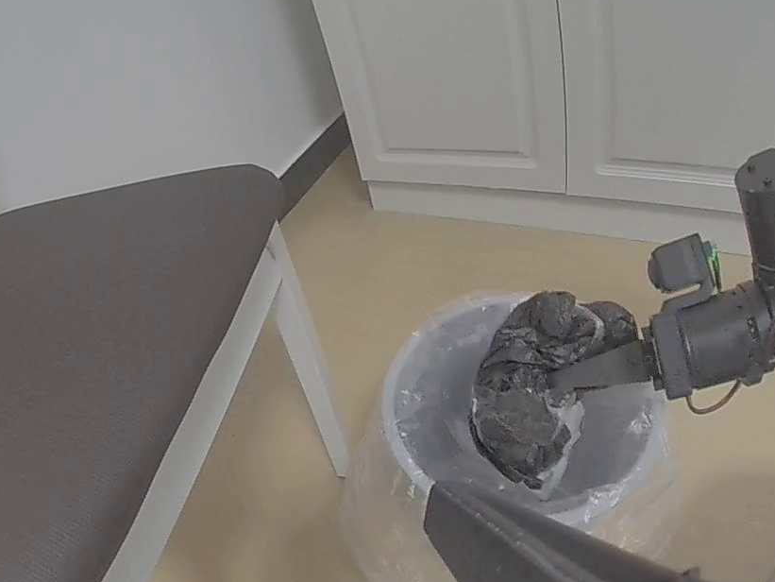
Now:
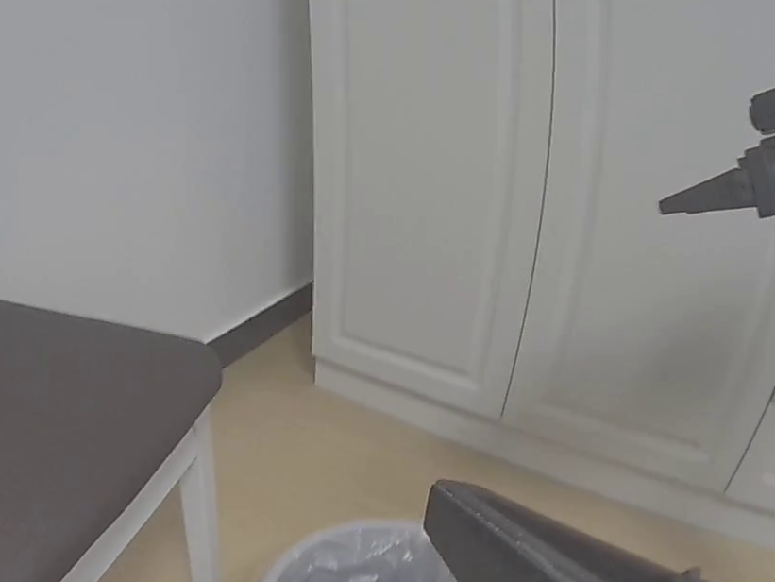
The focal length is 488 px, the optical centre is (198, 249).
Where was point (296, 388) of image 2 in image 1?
[356, 217]
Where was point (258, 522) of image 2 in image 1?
[356, 351]
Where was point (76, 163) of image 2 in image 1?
[74, 60]
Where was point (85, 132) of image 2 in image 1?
[71, 27]
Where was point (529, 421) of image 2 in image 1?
[594, 187]
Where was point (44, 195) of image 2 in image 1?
[53, 100]
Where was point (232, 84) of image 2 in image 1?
out of view
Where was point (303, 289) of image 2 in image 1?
[337, 123]
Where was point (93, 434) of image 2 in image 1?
[174, 271]
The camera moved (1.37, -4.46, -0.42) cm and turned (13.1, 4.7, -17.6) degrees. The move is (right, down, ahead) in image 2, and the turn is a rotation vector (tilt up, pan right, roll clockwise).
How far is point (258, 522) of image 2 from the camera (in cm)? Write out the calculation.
Match in image 1: (356, 351)
Lens distortion: too large to triangulate
Depth ≈ 70.6 cm
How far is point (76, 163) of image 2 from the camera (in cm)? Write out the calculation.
Match in image 1: (74, 60)
Lens distortion: too large to triangulate
Depth ≈ 77.3 cm
